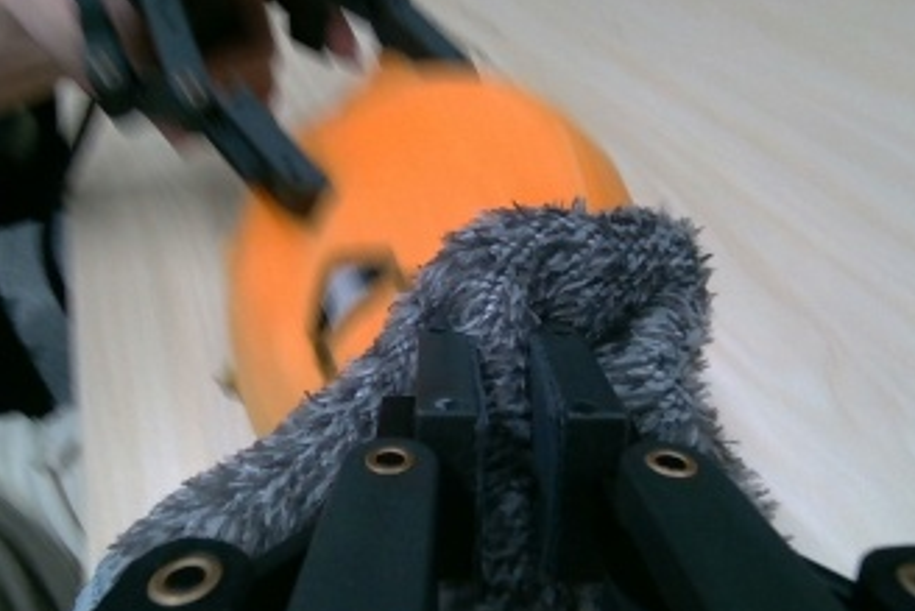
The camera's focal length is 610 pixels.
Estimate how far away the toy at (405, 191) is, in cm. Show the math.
Physical span ~ 9.7 cm
Opposite edges: (228, 305), (543, 104)
Span in pixels = sqrt((543 - 228)**2 + (305 - 104)**2) = 374 px
Depth = focal length * physical span / span in pixels = 610 * 9.7 / 374 = 15.8 cm
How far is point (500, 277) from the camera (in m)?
0.108
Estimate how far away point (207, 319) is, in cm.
26.0
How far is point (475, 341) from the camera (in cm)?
9.6
